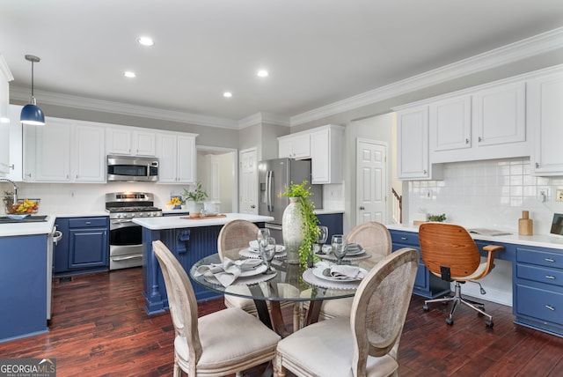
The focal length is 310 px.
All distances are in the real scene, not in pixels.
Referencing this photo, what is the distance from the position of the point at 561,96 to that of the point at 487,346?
213 cm

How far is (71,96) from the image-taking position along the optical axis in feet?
15.4

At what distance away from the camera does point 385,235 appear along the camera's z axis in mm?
2398

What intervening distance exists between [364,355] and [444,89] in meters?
3.41

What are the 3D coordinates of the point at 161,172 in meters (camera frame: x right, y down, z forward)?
(-2.04, -0.28, 5.30)

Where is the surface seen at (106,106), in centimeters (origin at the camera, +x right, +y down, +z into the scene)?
(-282, -132, 500)

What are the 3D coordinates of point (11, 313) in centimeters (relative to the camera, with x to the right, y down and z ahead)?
(-212, 98, 245)

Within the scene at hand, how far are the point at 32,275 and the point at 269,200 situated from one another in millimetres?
3298

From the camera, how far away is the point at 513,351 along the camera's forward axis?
2289 millimetres

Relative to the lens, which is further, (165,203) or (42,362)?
(165,203)

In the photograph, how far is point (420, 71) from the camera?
12.3 ft

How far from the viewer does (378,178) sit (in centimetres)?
535

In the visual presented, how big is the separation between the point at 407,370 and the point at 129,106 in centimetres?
525

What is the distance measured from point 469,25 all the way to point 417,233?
2.04 meters

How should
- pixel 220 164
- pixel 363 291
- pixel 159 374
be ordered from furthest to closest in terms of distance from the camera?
pixel 220 164
pixel 159 374
pixel 363 291

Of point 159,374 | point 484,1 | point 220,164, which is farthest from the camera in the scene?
point 220,164

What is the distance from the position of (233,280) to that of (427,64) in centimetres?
333

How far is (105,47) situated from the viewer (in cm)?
312

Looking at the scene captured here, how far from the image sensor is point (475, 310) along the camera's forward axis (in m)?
3.06

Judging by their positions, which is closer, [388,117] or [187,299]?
[187,299]

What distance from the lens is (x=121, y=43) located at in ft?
9.98

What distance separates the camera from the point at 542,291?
255cm

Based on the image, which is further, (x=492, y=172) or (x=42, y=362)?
(x=492, y=172)
